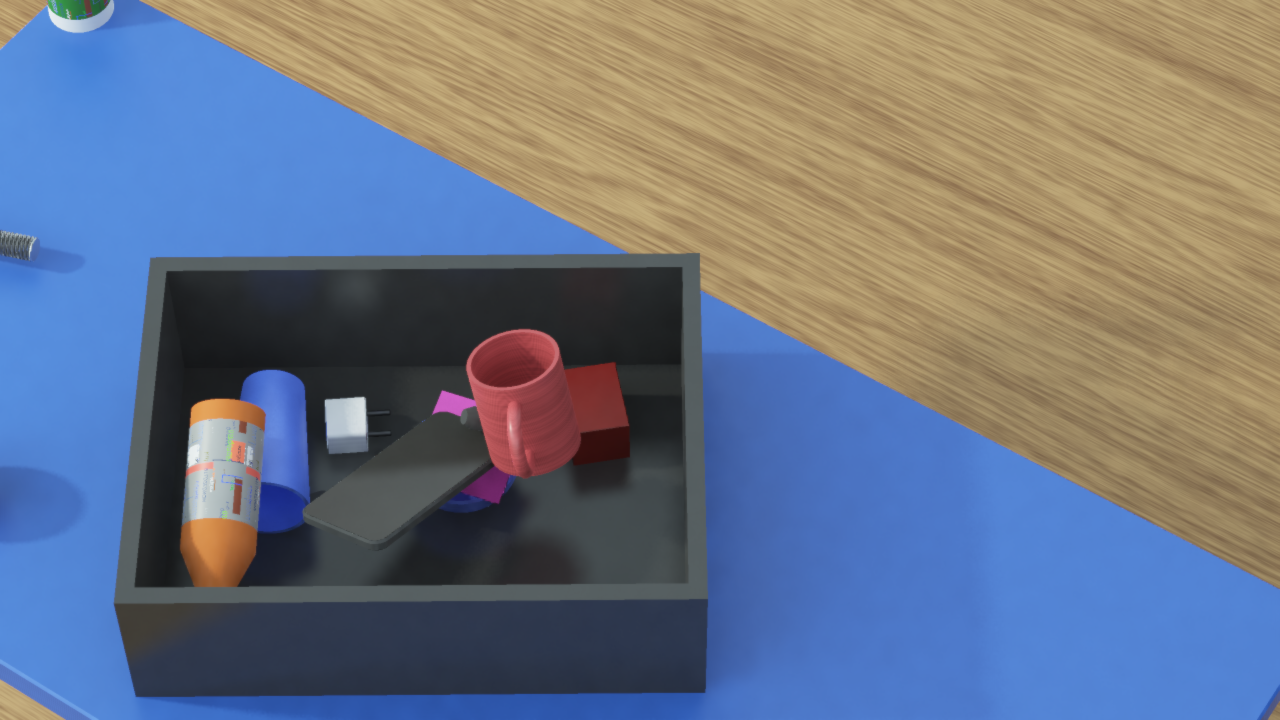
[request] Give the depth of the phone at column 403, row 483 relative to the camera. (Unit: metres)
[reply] 2.32 metres
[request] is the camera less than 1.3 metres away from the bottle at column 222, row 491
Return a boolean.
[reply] False
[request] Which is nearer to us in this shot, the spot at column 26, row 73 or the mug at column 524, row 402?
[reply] The mug at column 524, row 402
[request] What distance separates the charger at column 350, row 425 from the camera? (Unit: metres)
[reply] 2.43 metres
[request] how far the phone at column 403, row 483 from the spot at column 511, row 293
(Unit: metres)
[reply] 0.18 metres
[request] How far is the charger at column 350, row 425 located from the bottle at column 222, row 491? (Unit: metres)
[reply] 0.16 metres
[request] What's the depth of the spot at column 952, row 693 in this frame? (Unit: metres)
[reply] 2.32 metres
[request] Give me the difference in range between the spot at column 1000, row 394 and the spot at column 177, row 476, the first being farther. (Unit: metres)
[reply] 0.89 metres
